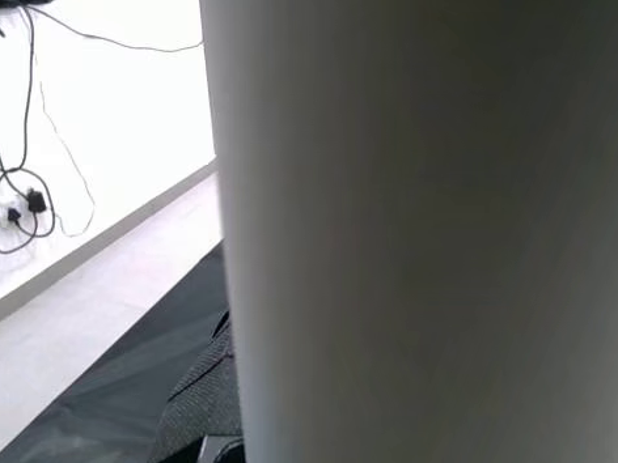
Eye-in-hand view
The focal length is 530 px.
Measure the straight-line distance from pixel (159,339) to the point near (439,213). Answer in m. about 0.403 meters
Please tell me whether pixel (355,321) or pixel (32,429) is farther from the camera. pixel (32,429)
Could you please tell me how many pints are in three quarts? Six pints
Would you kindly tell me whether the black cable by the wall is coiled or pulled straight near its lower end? It is loosely looped near its lower end.
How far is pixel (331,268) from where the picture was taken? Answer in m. about 0.051 meters
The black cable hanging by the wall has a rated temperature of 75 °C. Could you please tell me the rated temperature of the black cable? 75 °C
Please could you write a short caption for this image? A blurry grey surface blocks much of the view of a room with cables along a white wall.
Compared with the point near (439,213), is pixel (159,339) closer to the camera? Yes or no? no
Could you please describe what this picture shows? A large, blurry grey surface fills most of the view, with a bright white wall, dark cables and plugs, a pale floor, and a dark sheet with a grey textured item on it to the left.
